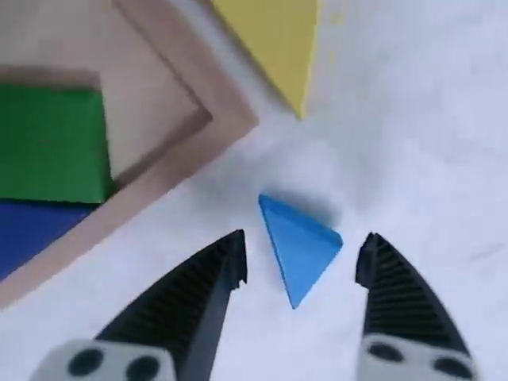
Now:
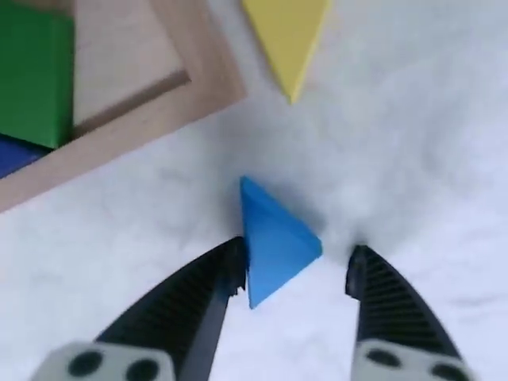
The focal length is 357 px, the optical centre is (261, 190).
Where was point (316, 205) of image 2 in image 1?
[334, 206]
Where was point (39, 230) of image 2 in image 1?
[88, 284]
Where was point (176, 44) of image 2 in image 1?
[195, 94]
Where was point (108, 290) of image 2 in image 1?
hidden
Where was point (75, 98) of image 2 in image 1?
[111, 157]
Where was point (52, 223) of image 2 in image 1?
[100, 274]
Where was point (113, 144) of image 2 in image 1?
[151, 188]
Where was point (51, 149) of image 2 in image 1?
[98, 204]
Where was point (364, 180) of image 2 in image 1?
[371, 174]
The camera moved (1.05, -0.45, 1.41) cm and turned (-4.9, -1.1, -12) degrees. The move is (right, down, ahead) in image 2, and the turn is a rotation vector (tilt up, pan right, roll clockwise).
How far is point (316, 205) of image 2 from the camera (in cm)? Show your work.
Same point in image 1: (334, 206)
Lens distortion: small
With the camera's turn undone = (334, 206) rotated by (4.9, 1.1, 12) degrees = (339, 191)
Disparity in x = 339 − 316 = 23 px
Pixels from centre = 339 − 261 = 78 px
Depth = (focal length × move right − pixels from centre × move ahead) / disparity = (357 × 1.05 − 78 × 1.41) / 23 = (374.85 − 109.98) / 23 = 264.87 / 23 = 11.5 cm
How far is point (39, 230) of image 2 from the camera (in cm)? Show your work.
Same point in image 1: (88, 284)
Lens distortion: small
With the camera's turn undone = (88, 284) rotated by (4.9, 1.1, 12) degrees = (87, 215)
Disparity in x = 87 − 39 = 48 px
Pixels from centre = 87 − 261 = -174 px
Depth = (focal length × move right − pixels from centre × move ahead) / disparity = (357 × 1.05 − (-174) × 1.41) / 48 = (374.85 − (-245.34)) / 48 = 620.19 / 48 = 12.9 cm
